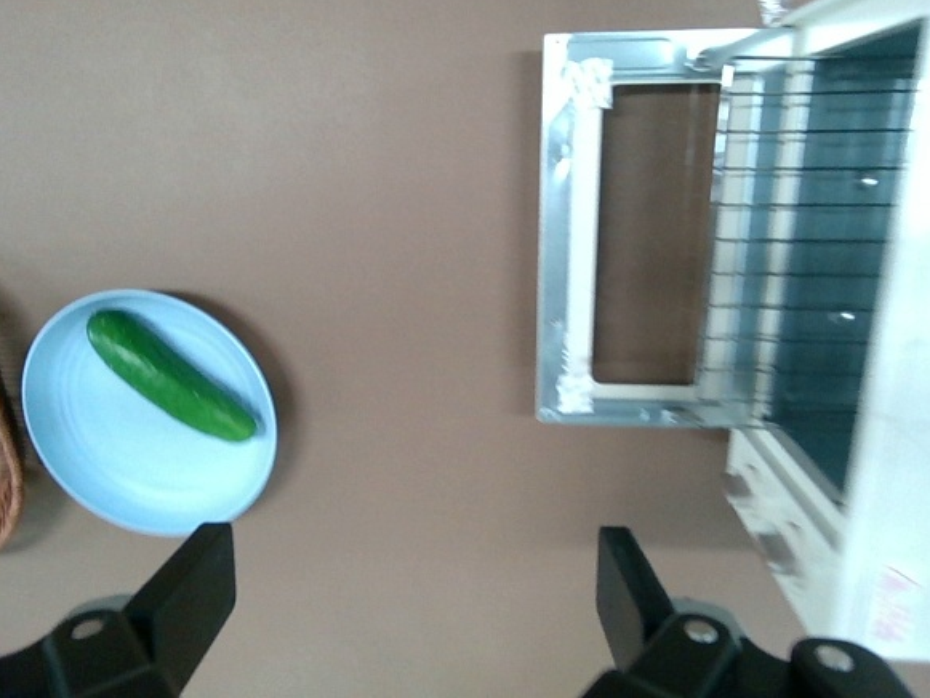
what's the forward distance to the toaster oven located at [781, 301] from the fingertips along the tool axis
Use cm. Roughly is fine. 29 cm.
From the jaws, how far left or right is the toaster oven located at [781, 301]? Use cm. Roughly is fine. Right 23 cm.
